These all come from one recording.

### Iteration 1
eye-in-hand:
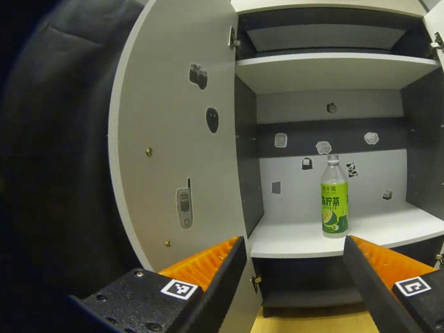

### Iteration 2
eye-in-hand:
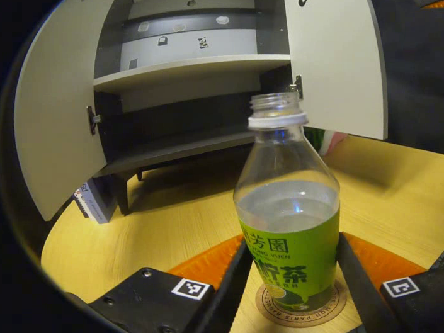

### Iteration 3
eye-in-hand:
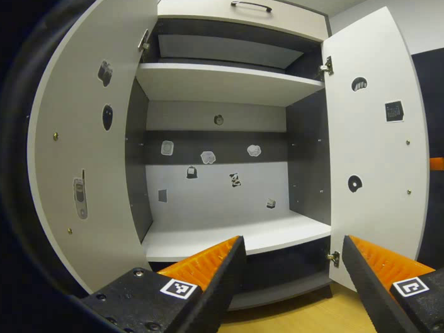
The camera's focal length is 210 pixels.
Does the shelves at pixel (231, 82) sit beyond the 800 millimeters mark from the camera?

Nope

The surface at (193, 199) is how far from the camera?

644 millimeters

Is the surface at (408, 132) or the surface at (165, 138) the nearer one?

The surface at (408, 132)

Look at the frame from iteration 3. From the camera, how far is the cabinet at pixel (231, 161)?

662 millimeters

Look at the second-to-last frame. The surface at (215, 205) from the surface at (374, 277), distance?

380 millimeters

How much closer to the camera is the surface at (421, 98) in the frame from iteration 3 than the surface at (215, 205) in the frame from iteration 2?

248 millimeters

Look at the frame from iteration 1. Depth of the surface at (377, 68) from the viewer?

308 millimeters

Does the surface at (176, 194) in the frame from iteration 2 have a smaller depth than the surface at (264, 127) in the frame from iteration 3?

Yep

